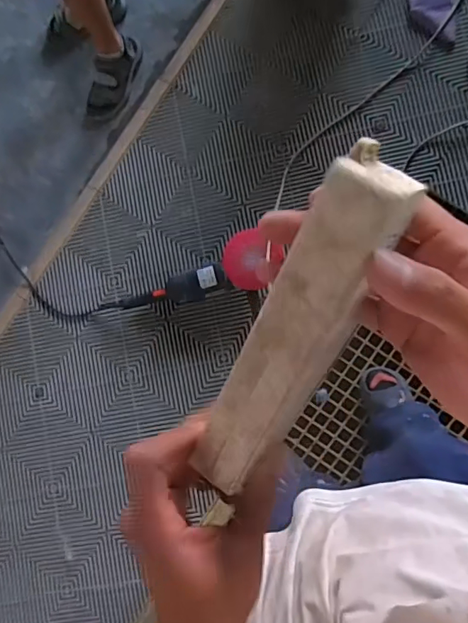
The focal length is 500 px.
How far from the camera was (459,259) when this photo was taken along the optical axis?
0.755ft

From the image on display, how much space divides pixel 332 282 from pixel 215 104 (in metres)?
1.367

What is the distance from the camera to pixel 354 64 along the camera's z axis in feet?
4.572

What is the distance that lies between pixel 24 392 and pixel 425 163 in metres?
1.284

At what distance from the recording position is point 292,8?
142.1cm

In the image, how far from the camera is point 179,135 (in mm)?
1444

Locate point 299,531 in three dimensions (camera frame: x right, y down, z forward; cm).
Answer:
(6.2, 21.0, 47.7)

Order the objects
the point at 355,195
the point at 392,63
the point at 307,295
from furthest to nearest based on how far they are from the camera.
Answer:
the point at 392,63 → the point at 307,295 → the point at 355,195

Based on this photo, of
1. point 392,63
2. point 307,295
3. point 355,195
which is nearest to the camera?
point 355,195

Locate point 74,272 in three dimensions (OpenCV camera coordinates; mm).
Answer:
(-456, -113, 1437)

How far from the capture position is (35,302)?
145.1cm

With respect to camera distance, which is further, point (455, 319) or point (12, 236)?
point (12, 236)

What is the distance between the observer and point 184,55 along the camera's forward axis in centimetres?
144.9

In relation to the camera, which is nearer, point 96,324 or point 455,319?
point 455,319

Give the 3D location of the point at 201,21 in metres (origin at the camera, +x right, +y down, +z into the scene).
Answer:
(-0.096, -0.844, 1.457)

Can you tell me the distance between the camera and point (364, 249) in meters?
0.201

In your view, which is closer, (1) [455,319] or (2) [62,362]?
(1) [455,319]

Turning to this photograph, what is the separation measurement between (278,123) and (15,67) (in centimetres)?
79.5

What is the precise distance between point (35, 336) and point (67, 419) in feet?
0.842

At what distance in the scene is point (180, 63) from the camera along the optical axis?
1446 millimetres

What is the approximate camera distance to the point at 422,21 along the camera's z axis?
137.2 centimetres

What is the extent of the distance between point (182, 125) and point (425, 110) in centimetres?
67.1

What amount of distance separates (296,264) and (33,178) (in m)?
1.484
